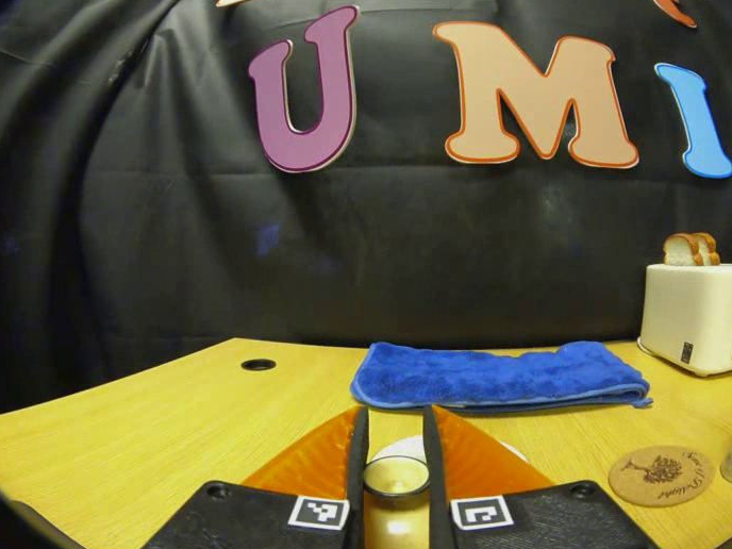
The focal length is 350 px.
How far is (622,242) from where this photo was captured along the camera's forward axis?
433 mm

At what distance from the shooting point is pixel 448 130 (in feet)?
1.554

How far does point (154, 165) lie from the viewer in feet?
1.870

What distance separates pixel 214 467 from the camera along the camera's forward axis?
0.211 meters

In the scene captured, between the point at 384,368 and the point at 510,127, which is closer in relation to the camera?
the point at 384,368

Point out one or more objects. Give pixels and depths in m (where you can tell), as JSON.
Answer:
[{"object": "folded blue towel", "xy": [499, 377], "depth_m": 0.319}, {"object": "round cork coaster", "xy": [661, 475]}, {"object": "cream teacup lid", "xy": [396, 478]}, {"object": "wooden table", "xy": [143, 437], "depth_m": 0.234}]

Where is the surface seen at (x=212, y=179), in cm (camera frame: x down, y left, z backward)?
(-20.7, 30.4, -59.4)

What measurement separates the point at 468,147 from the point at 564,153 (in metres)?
0.157

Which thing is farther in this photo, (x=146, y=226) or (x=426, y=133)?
(x=146, y=226)

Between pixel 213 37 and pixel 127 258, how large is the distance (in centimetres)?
60.1

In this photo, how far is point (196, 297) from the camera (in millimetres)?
621

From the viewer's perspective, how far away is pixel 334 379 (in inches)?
17.49

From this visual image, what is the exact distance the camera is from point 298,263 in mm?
583

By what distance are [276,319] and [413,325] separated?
0.254 metres

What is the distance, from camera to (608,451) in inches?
7.41

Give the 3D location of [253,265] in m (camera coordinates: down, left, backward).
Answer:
(-0.018, 0.207, -0.603)

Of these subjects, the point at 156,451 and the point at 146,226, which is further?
the point at 146,226

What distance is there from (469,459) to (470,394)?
21.9cm
